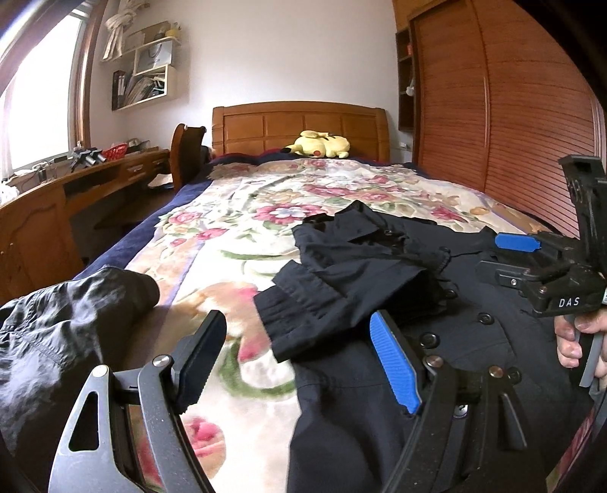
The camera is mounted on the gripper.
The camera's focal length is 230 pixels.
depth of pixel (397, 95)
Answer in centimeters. Somewhere near 156.9 cm.
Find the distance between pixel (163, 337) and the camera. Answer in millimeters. Looks like 243 mm.
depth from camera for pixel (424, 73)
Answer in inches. Maybe 43.4 in.
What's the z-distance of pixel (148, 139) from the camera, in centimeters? I'd estimate 151.2 cm.
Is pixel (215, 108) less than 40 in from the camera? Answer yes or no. no
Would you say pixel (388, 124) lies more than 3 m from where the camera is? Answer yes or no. no
